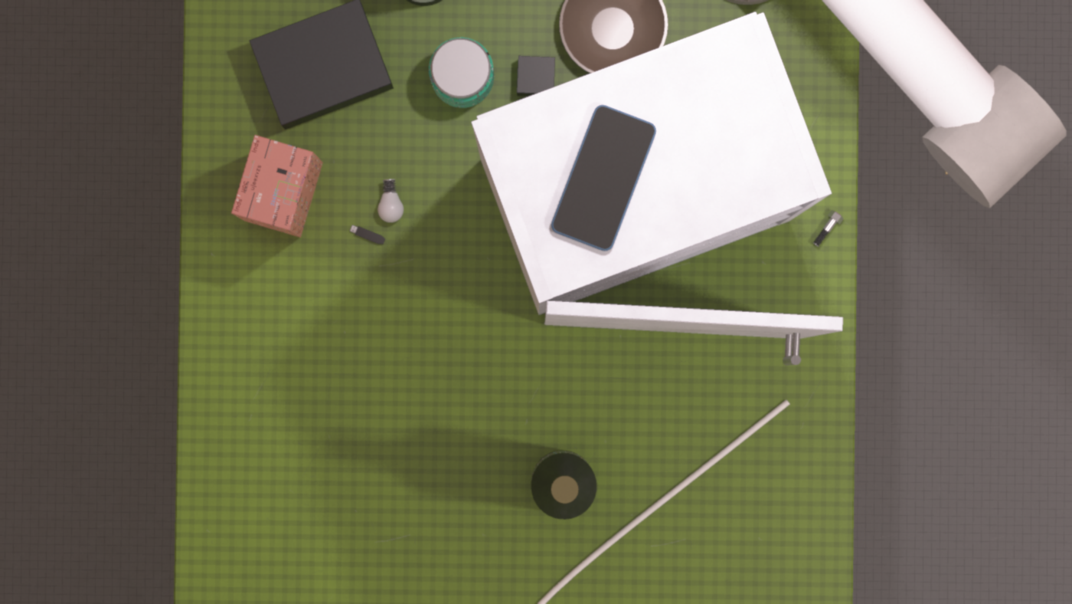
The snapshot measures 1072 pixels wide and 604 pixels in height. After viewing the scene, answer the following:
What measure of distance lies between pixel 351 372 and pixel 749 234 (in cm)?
50.8

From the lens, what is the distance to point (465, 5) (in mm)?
3842

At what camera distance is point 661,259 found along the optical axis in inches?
136.34

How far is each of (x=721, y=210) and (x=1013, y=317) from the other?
1334 mm

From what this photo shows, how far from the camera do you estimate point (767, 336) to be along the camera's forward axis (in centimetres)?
376.9

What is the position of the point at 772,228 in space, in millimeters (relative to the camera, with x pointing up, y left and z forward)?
(90, -286, 3835)

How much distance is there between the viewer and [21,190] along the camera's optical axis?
4.527m

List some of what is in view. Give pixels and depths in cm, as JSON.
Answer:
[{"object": "plug", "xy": [367, 234], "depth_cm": 382.8}, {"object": "cube", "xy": [534, 74], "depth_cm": 379.5}]

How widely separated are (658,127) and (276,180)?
0.571 meters

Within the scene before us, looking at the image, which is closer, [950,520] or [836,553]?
[836,553]

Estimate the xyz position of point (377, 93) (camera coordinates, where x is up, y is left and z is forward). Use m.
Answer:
(0.252, 0.192, 3.819)

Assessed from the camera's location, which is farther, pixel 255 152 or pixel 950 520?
pixel 950 520

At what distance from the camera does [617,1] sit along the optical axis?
383.7 centimetres

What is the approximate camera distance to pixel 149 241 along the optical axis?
4.525 m

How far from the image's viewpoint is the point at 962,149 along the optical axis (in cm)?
340.7

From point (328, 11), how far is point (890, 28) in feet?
2.428

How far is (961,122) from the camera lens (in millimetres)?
3416
